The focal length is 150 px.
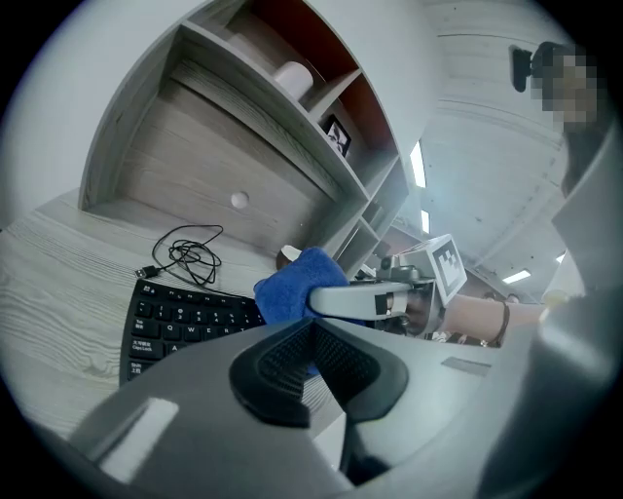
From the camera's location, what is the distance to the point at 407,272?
0.151m

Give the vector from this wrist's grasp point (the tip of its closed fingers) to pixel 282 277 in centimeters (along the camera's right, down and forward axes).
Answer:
(-3.7, -2.0, 4.7)

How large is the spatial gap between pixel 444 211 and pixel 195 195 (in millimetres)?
4276

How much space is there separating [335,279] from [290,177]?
37.2 cm

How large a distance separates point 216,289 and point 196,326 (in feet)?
0.323

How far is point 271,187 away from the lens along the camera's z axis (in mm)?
408

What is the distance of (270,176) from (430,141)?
2723mm

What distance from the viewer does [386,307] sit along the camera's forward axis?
0.417 ft

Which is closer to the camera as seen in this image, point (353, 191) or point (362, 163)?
point (353, 191)

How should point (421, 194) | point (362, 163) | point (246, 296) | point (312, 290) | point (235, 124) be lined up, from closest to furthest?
point (312, 290) < point (246, 296) < point (235, 124) < point (362, 163) < point (421, 194)

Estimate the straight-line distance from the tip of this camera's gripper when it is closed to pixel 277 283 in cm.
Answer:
6.2

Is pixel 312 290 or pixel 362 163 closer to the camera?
pixel 312 290

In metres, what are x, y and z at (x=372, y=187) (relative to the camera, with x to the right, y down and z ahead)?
(0.216, -0.204, 0.466)

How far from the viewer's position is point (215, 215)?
13.99 inches

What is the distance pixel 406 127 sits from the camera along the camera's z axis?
0.596m

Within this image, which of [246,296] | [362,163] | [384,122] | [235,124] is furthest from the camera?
[362,163]

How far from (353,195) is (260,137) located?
0.357 metres

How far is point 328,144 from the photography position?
287mm

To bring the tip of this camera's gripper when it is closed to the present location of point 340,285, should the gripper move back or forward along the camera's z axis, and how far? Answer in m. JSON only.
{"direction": "forward", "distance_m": 0.047}

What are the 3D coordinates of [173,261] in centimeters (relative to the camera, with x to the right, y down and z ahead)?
(-21.8, 2.4, 18.5)

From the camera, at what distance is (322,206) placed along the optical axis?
54.5 cm

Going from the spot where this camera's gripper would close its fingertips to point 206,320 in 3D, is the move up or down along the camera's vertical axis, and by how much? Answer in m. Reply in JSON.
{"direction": "down", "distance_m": 0.025}

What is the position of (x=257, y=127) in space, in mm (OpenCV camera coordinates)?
(-126, -288, 286)

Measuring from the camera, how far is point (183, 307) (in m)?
0.118

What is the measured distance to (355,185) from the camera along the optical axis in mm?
418

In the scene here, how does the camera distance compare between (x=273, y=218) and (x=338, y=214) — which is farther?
(x=338, y=214)

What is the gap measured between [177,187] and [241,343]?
39.3 cm
